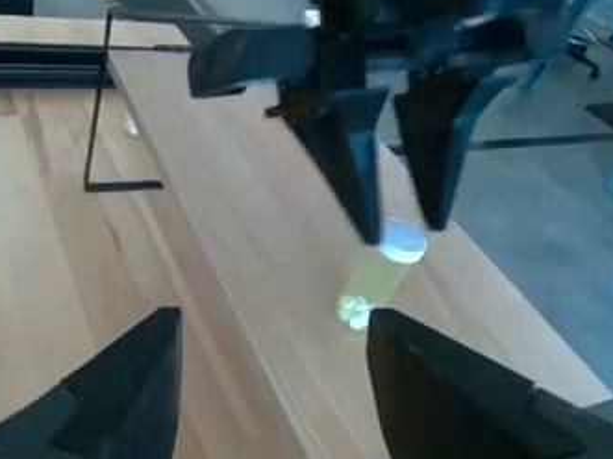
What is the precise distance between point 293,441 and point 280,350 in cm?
4.7

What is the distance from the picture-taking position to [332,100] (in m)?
0.258

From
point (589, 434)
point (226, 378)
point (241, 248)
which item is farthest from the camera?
point (226, 378)

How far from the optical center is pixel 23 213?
1.668 ft

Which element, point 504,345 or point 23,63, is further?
point 23,63

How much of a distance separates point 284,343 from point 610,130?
4.002m

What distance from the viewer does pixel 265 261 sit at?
34.3cm

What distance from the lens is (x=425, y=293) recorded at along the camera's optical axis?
371 mm

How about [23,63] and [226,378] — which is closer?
[226,378]

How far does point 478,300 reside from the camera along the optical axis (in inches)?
15.12

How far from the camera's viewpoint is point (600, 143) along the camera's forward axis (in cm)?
360.6

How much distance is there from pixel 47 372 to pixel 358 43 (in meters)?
0.308

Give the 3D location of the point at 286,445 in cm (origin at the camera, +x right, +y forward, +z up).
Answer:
(-1.6, 42.6, -15.5)

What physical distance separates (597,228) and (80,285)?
2.715 m

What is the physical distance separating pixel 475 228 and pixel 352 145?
226.8cm

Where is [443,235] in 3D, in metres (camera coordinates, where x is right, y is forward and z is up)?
(0.092, 0.428, -0.005)

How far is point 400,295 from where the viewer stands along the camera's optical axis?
0.362 m

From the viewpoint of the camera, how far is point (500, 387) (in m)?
0.077

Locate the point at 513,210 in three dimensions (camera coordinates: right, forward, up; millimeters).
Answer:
(862, 2674, 81)

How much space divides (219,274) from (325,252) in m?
0.075

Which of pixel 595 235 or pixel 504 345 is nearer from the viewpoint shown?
pixel 504 345

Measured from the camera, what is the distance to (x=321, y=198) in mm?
413

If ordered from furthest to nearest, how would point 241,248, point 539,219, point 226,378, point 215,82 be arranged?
point 539,219 → point 226,378 → point 241,248 → point 215,82
